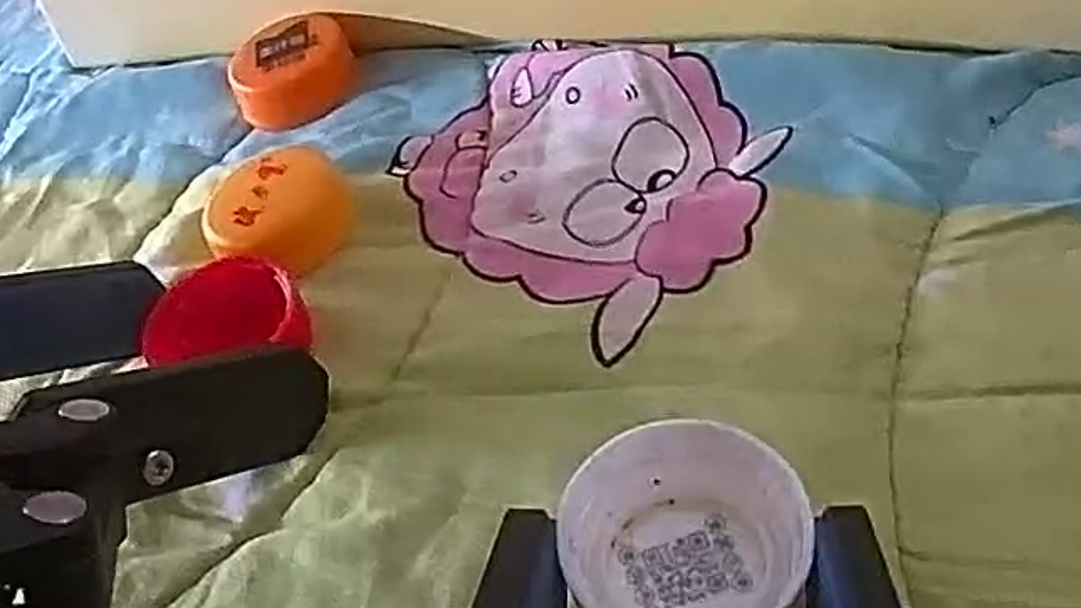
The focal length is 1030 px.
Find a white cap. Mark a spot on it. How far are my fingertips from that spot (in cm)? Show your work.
Where the fingertips would meet: pixel (699, 555), depth ≈ 12.9 cm
White cap: pixel (687, 565), depth ≈ 11.7 cm
Ahead = object depth − fingertip depth = 11.7 − 12.9 = -1.2 cm
Right of the fingertips ≈ -0.1 cm
Down from the fingertips ≈ -0.2 cm
Total distance = √(ahead² + right² + down²) = √((-1.2)² + (-0.1)² + (-0.2)²) = 1.2 cm
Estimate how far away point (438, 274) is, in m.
0.18
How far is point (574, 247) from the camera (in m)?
0.18
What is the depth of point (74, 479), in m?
0.11
